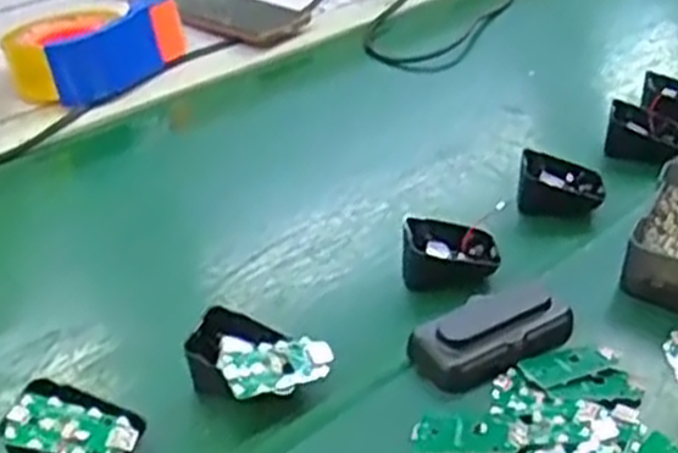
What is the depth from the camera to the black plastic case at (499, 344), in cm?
59.3
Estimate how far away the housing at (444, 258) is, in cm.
66.2
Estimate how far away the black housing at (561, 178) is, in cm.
73.8
